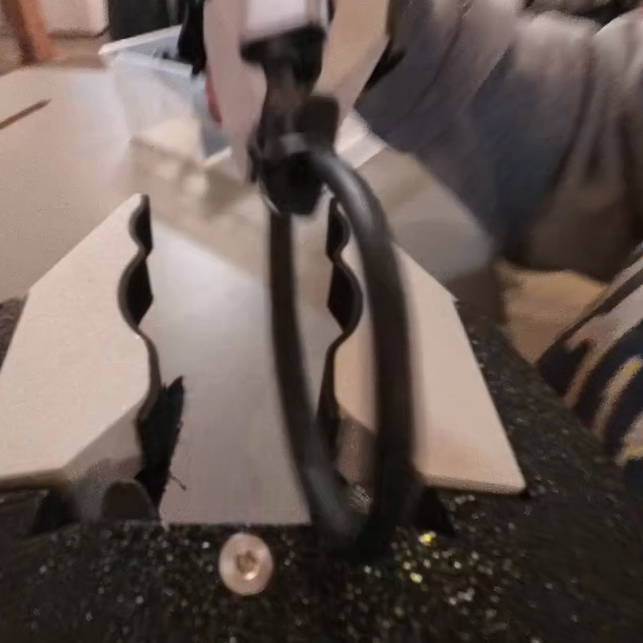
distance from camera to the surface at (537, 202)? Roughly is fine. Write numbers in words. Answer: thirty-three centimetres
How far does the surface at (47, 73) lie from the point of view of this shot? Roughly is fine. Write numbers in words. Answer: sixty-seven centimetres
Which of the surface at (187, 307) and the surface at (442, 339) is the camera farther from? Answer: the surface at (187, 307)
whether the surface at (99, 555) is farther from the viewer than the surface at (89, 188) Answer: no
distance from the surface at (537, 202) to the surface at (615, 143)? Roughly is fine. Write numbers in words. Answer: five centimetres
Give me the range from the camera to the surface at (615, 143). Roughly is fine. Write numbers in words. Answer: thirty centimetres
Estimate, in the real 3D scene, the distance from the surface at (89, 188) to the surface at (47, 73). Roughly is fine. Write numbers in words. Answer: forty-six centimetres
